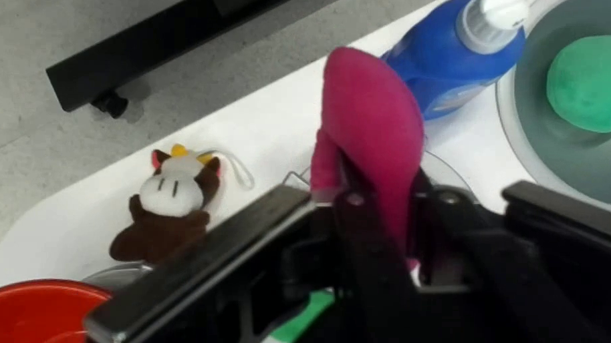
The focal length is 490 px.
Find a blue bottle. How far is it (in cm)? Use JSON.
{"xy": [456, 51], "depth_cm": 21.9}
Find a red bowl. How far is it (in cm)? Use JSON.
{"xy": [20, 341], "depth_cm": 27.3}
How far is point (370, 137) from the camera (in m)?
0.14
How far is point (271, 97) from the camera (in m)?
0.33
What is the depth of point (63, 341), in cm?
27.8
